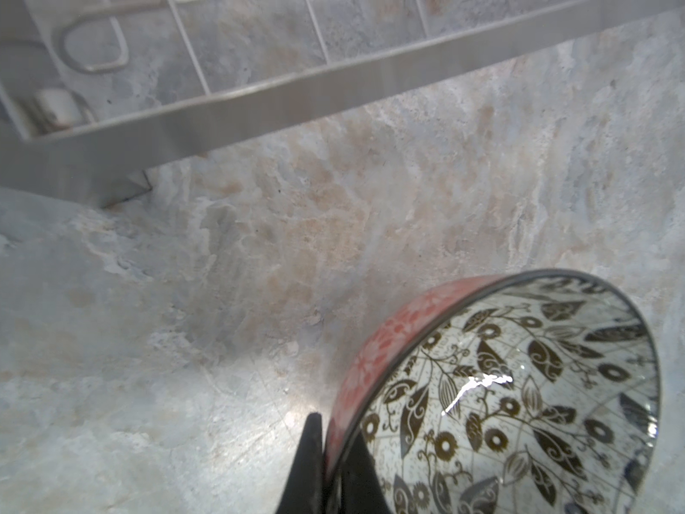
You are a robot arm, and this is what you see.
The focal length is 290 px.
sensor-to-point at (341, 343) distance (cm)	14.3
distance the point at (310, 461) to the point at (341, 343) (cm)	7.4
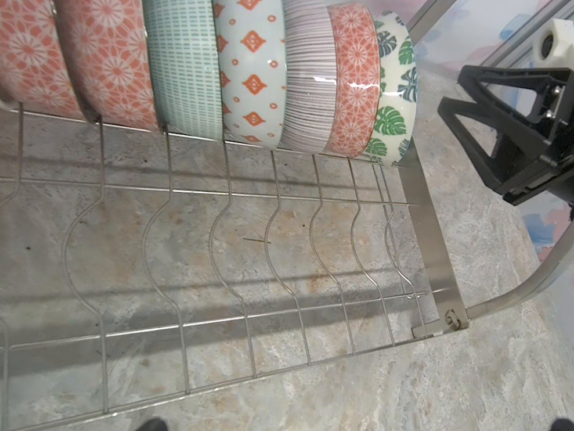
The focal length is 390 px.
sensor-to-point at (4, 236) distance (cm)	26.7
distance the point at (498, 160) to the point at (114, 184) (cm)	28.9
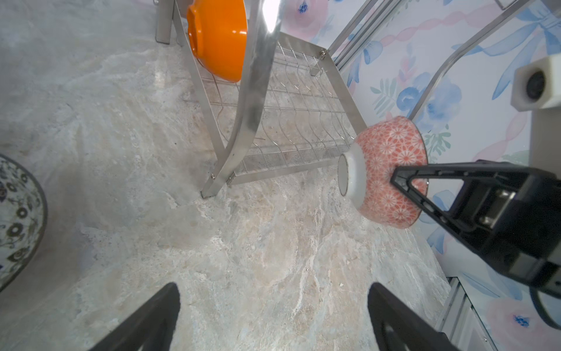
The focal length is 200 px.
sensor-to-point at (504, 113) distance (cm)	45.1
distance the point at (467, 178) to the point at (507, 171) (cm)	2.1
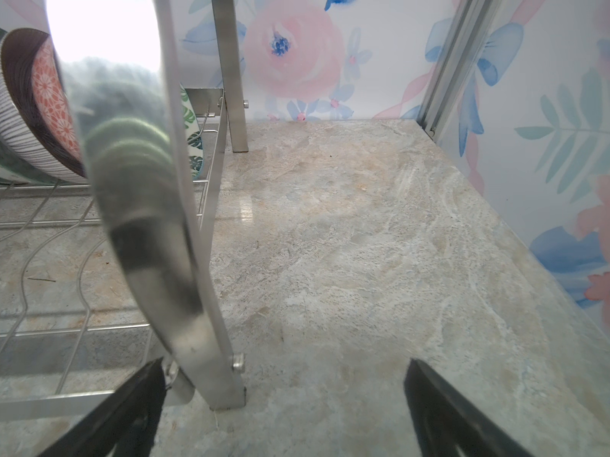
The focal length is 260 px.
sensor-to-point at (344, 310) distance (cm)	20.0
distance the point at (436, 112) to the point at (466, 387) (cm)	39.4
